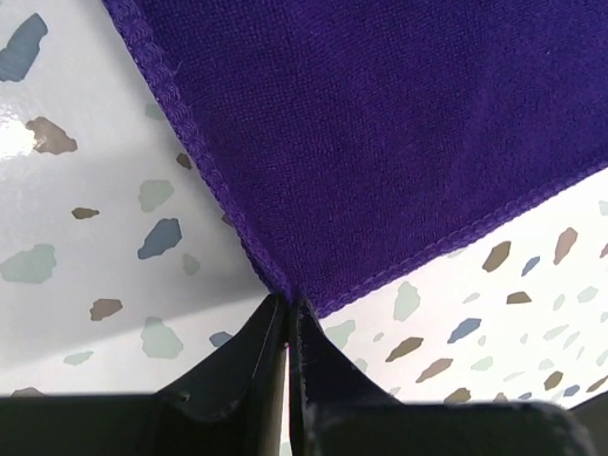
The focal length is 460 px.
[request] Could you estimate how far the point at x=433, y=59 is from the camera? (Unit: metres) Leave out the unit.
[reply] 0.127
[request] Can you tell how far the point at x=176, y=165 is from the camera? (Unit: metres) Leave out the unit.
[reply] 0.124
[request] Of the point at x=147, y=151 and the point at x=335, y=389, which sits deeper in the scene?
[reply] point at x=147, y=151
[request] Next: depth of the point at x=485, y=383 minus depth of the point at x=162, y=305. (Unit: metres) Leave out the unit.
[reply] 0.104
